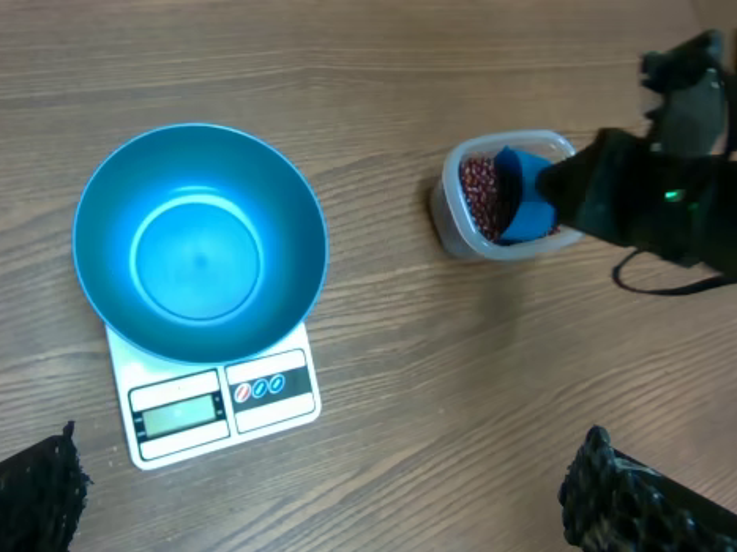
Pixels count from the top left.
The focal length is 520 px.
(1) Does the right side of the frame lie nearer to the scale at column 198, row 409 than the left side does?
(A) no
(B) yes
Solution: A
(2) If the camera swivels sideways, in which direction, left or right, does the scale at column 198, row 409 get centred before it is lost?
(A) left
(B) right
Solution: A
